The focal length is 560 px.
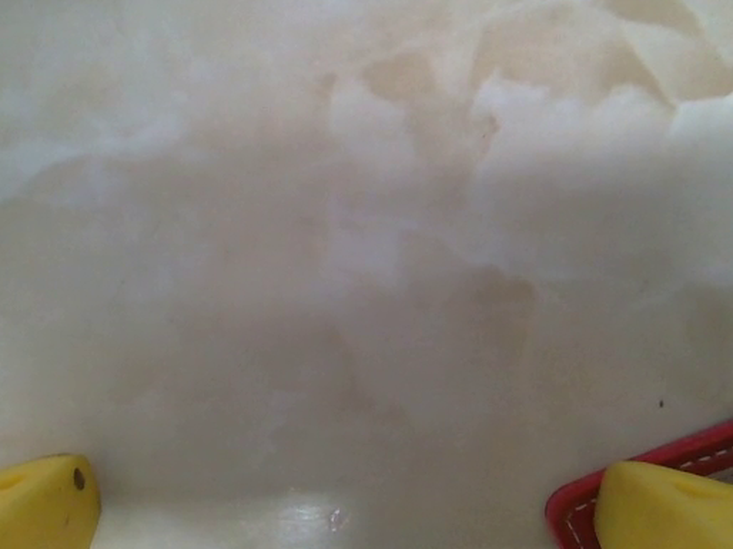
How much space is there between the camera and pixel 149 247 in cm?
8.6

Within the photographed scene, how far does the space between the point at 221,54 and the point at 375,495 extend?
75 mm

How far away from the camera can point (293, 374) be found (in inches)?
3.57

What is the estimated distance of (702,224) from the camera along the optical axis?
0.089m

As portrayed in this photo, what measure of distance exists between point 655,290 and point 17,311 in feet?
0.335

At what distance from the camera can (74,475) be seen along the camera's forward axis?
0.278 feet

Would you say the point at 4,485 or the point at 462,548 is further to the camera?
the point at 462,548

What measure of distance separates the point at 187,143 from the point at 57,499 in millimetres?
56

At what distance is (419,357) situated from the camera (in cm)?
9.1

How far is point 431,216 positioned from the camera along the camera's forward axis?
8.7 cm

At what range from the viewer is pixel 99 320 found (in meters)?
0.088

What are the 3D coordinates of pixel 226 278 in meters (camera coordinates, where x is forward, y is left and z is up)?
(0.088, 0.022, -0.001)

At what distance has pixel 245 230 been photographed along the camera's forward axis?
8.6 cm

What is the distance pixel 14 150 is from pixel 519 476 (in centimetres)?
9.7

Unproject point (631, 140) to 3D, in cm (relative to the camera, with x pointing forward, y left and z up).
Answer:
(8.7, -4.0, 2.0)

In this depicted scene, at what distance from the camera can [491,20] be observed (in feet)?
0.271

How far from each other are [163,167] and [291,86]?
0.075ft

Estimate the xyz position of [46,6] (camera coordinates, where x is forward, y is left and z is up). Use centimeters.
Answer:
(8.0, 4.7, 3.9)

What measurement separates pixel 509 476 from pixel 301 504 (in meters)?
0.036
